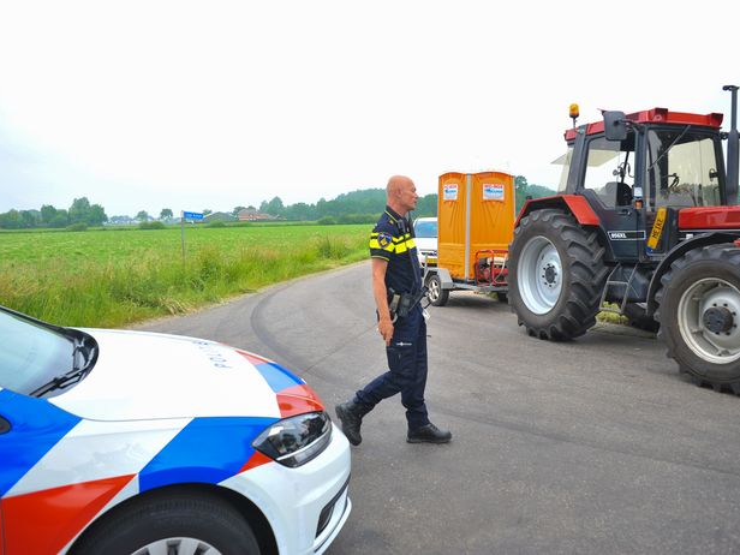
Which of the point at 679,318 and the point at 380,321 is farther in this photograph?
the point at 679,318

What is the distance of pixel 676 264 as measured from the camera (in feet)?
18.1

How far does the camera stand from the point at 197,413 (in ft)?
6.90

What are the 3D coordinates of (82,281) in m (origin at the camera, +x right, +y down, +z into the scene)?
(-5.16, 0.08, 9.95)

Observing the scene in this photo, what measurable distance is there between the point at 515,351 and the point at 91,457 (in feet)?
18.5

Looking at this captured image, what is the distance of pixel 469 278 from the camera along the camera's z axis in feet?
34.2

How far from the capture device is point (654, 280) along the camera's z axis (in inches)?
226

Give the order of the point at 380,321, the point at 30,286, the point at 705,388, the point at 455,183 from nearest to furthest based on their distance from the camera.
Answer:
the point at 380,321
the point at 705,388
the point at 30,286
the point at 455,183

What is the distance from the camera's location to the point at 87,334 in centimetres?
303

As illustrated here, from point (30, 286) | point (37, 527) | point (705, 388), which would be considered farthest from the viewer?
point (30, 286)

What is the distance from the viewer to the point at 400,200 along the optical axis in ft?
12.6

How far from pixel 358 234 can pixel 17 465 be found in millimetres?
36275

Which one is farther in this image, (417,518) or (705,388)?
(705,388)

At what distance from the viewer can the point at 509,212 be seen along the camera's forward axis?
36.3 ft

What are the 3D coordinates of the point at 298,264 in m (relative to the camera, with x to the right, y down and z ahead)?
(-2.44, -0.43, 19.06)

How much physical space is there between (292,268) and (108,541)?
16216 mm

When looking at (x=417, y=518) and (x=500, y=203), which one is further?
(x=500, y=203)

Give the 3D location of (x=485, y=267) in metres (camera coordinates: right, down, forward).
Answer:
(2.12, -0.19, 10.33)

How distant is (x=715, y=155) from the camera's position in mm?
6675

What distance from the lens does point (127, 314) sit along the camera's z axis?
935cm

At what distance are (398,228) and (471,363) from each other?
287 centimetres

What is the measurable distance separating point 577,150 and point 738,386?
3.71 m

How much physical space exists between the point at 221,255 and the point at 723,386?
41.3ft
